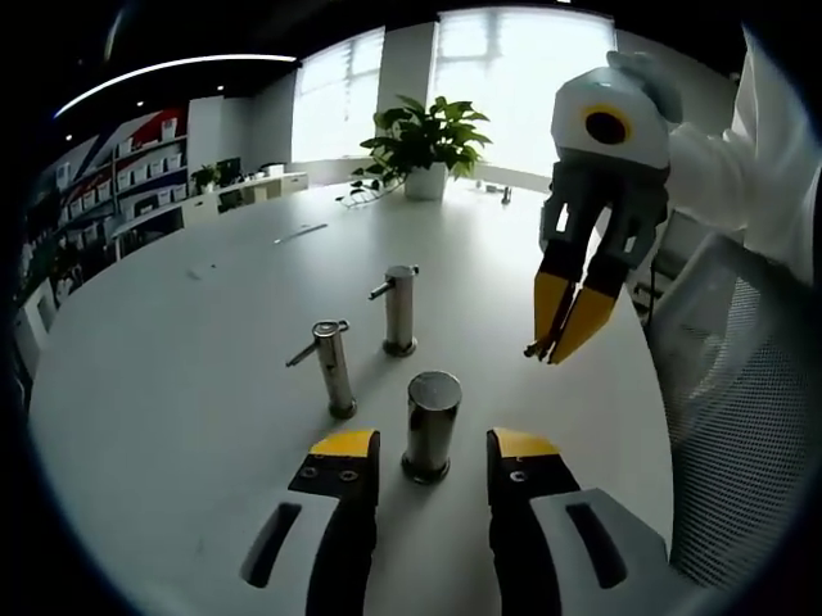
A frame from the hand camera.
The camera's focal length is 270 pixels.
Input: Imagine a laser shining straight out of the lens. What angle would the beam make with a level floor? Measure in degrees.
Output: 32
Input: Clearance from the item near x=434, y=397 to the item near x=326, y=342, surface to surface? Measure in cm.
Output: 4.4
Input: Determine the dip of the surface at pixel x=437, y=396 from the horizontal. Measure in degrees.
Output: 1
